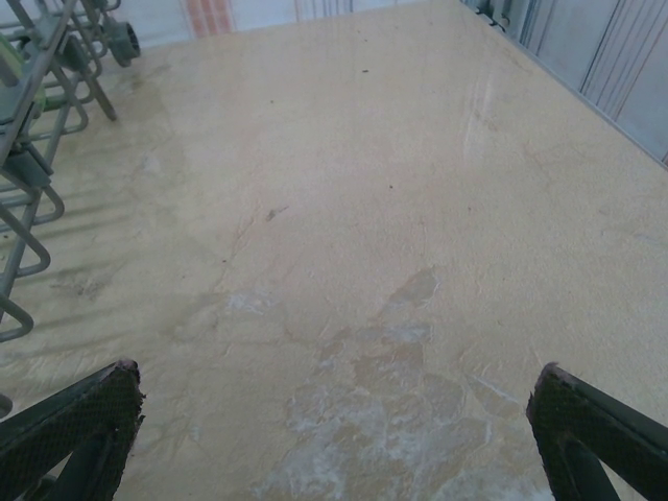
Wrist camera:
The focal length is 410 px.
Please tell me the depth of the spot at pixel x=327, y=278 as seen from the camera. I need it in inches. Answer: Approx. 7.6 inches.
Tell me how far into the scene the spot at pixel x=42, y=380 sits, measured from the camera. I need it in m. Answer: Approx. 0.168 meters.
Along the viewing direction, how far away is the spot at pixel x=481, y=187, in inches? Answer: Approx. 9.0 inches.
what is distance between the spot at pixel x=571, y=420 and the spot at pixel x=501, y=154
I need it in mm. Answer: Approx. 197 millimeters.
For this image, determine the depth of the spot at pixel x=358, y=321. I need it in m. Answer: Approx. 0.178 meters.
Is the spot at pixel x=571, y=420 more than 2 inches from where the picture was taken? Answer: Yes.
